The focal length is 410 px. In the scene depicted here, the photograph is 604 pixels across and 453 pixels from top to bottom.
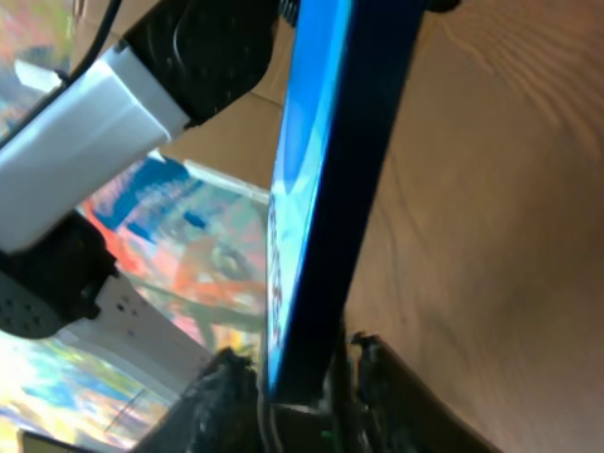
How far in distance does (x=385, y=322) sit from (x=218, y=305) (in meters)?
0.80

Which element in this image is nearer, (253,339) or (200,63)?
(200,63)

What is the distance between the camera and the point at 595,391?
0.840 ft

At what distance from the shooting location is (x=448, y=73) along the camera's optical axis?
603 mm

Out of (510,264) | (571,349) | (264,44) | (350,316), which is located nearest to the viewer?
(264,44)

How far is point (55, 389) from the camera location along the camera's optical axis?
1.50 metres

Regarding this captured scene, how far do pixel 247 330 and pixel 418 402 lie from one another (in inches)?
50.12

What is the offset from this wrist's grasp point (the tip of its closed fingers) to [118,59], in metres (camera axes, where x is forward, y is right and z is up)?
(0.104, -0.088, 0.118)

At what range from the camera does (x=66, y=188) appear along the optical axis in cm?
24.7

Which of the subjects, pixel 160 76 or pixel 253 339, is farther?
pixel 253 339

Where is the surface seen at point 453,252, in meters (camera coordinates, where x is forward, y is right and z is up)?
(0.441, 0.161, -0.028)

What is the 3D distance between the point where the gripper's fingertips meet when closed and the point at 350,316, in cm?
54.5

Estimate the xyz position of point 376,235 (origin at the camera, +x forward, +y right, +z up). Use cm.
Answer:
(64.0, 11.6, -1.5)

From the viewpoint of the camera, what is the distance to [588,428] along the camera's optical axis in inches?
9.93

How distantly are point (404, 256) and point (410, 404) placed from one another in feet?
1.60

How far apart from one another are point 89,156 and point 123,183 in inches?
32.29

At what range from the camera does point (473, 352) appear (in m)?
0.36

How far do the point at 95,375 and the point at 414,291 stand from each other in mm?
1401

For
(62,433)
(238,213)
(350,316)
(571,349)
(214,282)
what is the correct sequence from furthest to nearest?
(62,433) → (214,282) → (238,213) → (350,316) → (571,349)

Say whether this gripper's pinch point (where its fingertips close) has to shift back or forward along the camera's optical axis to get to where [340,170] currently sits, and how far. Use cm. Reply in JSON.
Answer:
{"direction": "back", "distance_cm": 4.9}

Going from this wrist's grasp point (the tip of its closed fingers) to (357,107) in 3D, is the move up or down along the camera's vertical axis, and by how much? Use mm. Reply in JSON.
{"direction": "up", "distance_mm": 47}

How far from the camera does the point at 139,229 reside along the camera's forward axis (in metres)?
1.07

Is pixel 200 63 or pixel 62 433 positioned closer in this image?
pixel 200 63

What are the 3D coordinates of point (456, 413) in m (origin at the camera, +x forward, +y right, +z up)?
(0.357, 0.133, -0.162)

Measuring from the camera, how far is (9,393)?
1523 millimetres

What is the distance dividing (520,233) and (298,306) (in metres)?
0.36

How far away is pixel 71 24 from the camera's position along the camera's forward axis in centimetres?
76.6
